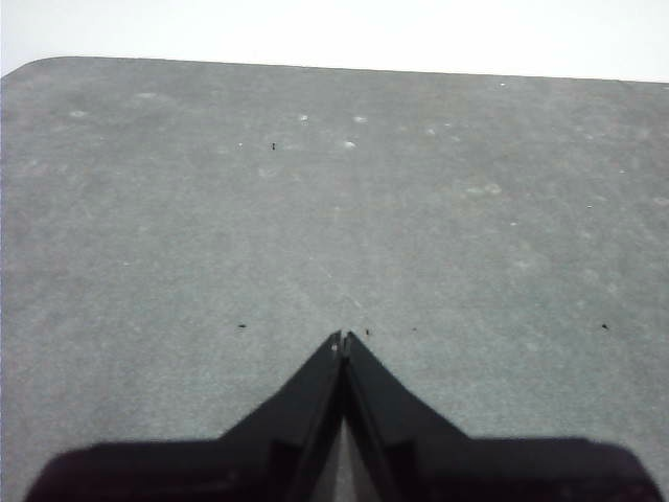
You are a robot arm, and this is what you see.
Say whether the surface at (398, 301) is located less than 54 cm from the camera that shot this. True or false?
True
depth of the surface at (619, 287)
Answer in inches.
12.8
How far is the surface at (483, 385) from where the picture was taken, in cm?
25.0
